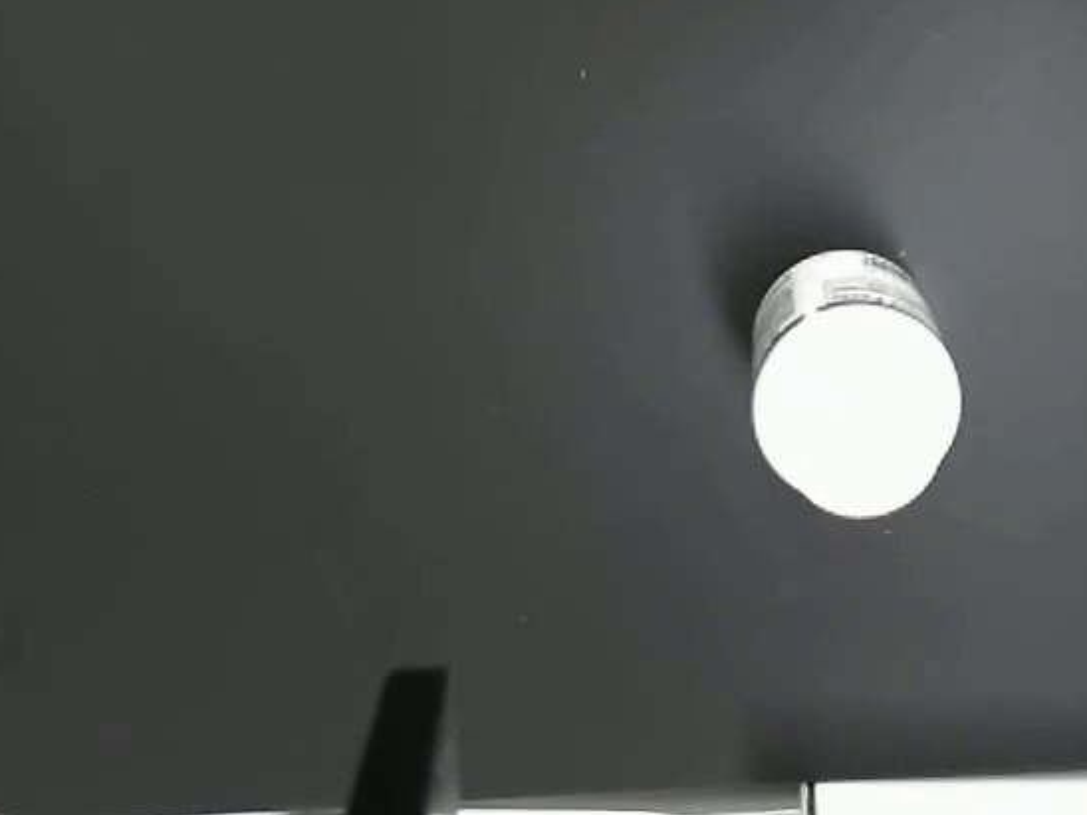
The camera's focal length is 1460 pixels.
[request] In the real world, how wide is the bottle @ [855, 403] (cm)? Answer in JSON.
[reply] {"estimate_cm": 5.5}
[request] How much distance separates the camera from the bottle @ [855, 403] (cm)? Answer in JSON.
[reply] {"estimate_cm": 38.1}
